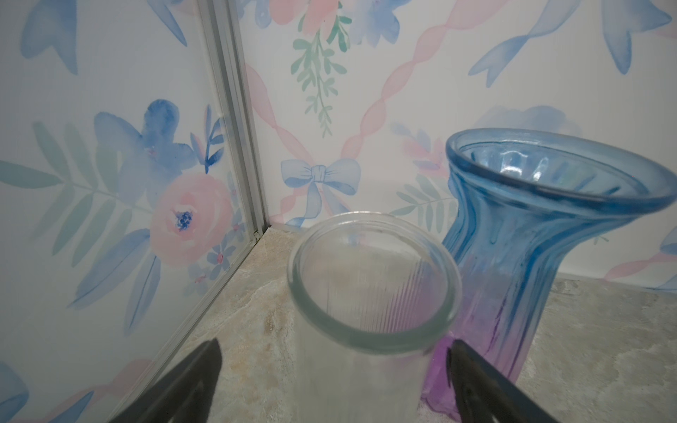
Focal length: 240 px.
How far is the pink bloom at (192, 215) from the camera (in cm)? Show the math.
True size ≈ 13.2 cm
Opposite edges: (160, 260), (218, 180)
Size in the image = √((218 - 160)² + (260 - 180)²) = 99 px
Distance from the camera = focal length · true size / size in the image = 240 · 13.2 / 99 = 32.0 cm
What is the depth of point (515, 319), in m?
0.16
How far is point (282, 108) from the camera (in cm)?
36.6
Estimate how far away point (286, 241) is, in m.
0.42
